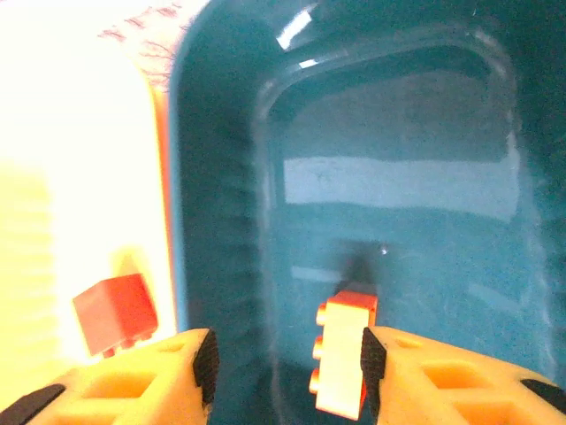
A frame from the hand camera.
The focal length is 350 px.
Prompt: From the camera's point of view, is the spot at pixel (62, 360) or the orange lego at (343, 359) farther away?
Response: spot at pixel (62, 360)

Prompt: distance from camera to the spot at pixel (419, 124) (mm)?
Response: 175

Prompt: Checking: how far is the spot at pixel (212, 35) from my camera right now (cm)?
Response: 15.2

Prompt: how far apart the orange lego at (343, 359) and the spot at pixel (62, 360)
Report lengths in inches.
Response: 8.6

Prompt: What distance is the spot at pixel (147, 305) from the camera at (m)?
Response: 0.221

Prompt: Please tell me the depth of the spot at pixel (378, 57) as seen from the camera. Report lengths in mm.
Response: 178

